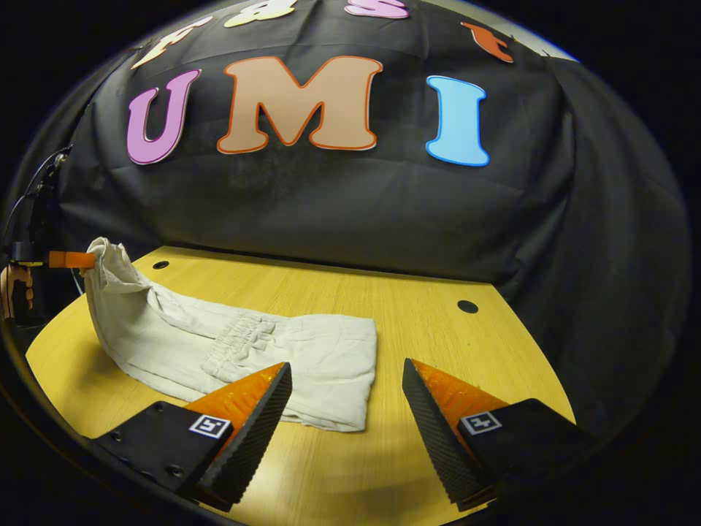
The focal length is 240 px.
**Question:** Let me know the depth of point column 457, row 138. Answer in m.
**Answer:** 0.449 m

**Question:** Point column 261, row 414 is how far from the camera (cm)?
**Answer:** 8.0 cm

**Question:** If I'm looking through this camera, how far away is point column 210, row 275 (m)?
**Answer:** 0.543 m

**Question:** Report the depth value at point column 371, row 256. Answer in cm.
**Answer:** 61.3 cm

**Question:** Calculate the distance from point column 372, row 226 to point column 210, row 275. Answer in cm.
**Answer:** 44.6 cm

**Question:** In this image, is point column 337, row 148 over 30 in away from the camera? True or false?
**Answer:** false

